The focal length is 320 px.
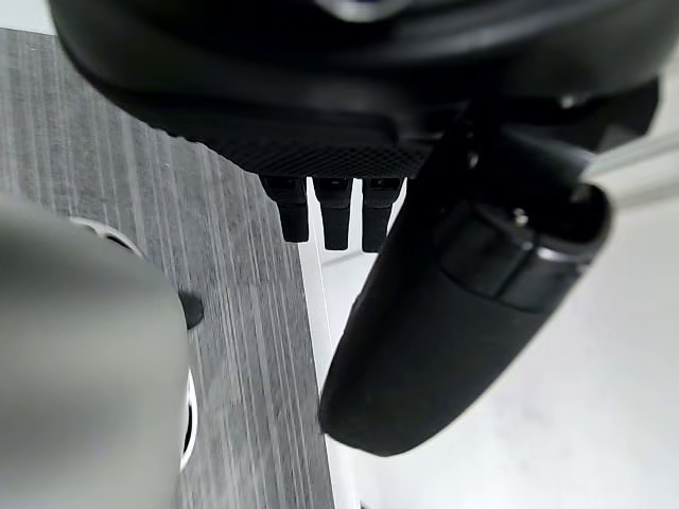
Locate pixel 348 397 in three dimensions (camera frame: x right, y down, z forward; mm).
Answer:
(-2, 28, 68)

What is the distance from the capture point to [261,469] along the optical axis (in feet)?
1.88

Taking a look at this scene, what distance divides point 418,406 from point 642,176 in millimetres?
218

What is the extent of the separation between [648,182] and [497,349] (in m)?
0.21

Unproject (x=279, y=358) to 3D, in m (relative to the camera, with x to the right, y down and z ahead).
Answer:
(-0.150, 0.177, 0.616)

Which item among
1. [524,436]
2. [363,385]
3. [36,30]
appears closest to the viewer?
[363,385]

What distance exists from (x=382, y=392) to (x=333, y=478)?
0.70m

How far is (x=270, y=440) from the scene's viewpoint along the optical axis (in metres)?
0.59

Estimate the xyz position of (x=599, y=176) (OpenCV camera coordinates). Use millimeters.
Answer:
(160, -60, 206)

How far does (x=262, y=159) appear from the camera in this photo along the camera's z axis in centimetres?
7.8

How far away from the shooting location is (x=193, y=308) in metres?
0.55

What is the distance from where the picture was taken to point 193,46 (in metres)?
0.04

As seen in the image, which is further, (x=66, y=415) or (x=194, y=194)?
(x=194, y=194)

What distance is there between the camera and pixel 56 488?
11.7cm

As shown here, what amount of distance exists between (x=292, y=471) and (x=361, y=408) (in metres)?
0.66

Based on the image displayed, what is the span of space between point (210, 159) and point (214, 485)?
0.58m

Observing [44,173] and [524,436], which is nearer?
[524,436]

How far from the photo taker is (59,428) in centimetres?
12.3

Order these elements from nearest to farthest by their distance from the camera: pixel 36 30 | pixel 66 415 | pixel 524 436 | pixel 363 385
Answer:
pixel 363 385, pixel 66 415, pixel 524 436, pixel 36 30

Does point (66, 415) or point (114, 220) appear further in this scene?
point (114, 220)

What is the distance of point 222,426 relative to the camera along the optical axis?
0.55m

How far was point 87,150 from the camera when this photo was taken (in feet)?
1.63
